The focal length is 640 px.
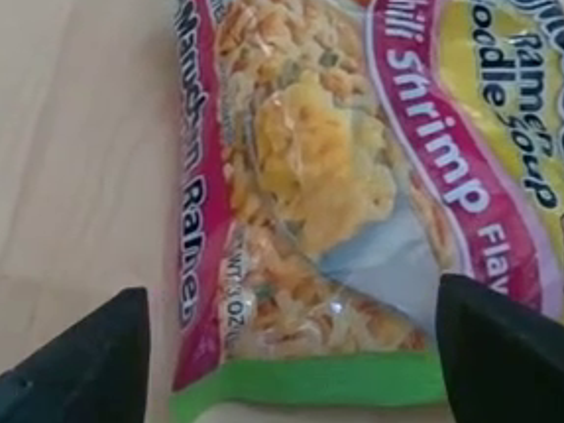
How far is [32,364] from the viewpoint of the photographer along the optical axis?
0.243ft

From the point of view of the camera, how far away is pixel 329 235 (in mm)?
134

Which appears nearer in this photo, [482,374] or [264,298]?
[482,374]

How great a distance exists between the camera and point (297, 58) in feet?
0.50

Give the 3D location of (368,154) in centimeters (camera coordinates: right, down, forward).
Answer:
(1.8, -1.2, 14.0)

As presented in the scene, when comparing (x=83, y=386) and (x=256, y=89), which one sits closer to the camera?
(x=83, y=386)

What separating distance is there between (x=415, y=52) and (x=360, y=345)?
7.2 cm

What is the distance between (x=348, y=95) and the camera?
0.15 m

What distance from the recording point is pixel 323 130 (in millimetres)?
142

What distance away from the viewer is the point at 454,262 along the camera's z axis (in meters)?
0.13

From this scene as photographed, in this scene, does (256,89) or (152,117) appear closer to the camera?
(256,89)

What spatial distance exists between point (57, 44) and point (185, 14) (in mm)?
40

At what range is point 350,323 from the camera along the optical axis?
0.13 m

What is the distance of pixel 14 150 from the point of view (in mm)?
159

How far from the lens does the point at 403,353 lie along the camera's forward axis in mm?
133

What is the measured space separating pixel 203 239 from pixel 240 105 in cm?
3.3

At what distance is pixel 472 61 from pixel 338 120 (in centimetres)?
4.1

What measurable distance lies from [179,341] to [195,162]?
0.04 metres

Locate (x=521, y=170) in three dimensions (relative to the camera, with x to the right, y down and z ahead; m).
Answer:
(0.052, -0.009, 0.147)

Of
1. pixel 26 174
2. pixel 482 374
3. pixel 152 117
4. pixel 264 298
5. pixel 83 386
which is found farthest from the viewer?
pixel 152 117

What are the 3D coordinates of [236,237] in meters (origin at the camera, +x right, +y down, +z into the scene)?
(-0.010, 0.006, 0.142)

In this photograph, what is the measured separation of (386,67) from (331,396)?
0.08 metres

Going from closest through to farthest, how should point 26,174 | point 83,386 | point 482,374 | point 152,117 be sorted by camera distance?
point 83,386 < point 482,374 < point 26,174 < point 152,117
